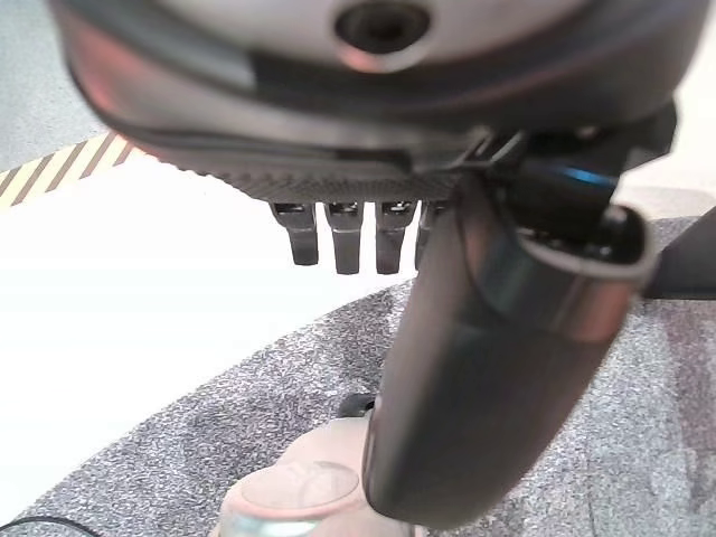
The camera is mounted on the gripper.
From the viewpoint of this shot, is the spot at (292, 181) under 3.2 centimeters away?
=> no
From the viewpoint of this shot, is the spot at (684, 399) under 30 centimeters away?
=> no
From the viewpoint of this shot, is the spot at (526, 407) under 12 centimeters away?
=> yes
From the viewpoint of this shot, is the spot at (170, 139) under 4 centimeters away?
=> no
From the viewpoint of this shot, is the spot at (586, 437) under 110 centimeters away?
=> yes
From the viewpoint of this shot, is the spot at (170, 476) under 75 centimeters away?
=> yes
